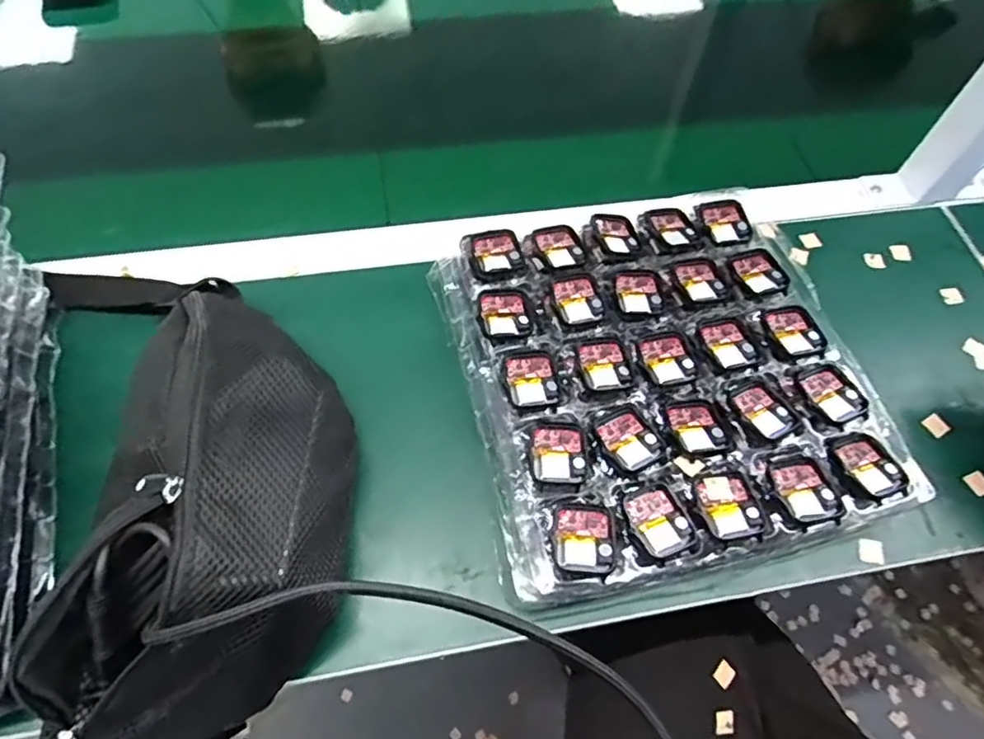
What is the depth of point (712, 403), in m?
0.434
